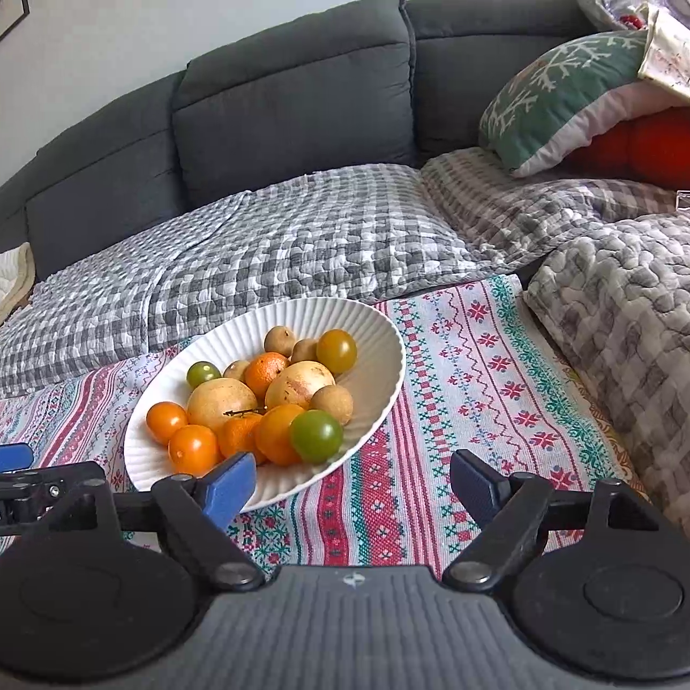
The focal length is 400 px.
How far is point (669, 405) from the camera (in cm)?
16.9
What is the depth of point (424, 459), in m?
0.217
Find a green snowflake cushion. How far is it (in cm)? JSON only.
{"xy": [583, 85], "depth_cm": 29.6}
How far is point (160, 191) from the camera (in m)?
0.829
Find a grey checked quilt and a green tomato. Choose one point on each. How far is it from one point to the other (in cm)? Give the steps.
Grey checked quilt: pixel (666, 313), depth ≈ 18.7 cm
Green tomato: pixel (315, 434), depth ≈ 19.5 cm
Difference across the image ≈ 22.0 cm
Depth difference = 19.5 − 18.7 = 0.8 cm
Straight-line distance = √(difference across the image² + depth difference²) = √(22.0² + 0.8²) = 22.0 cm
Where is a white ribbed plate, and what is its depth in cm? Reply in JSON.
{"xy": [375, 380], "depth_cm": 24.8}
